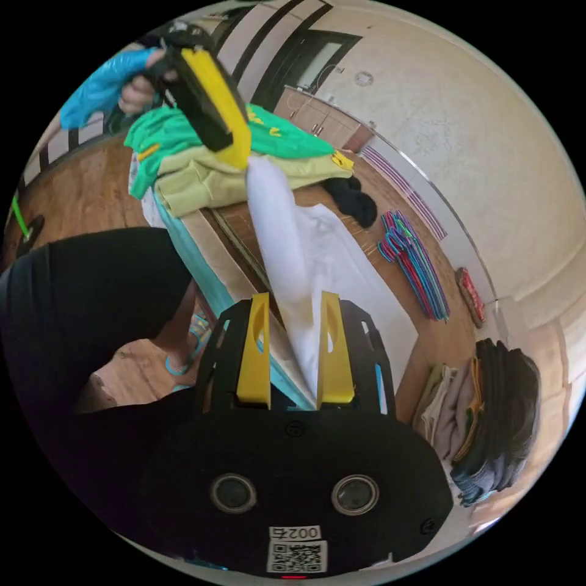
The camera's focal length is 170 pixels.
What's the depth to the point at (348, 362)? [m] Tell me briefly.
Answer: The point at (348, 362) sits about 0.072m away.
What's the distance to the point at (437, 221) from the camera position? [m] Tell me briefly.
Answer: I'd estimate 1.417m.
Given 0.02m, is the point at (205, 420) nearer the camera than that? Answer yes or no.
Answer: No
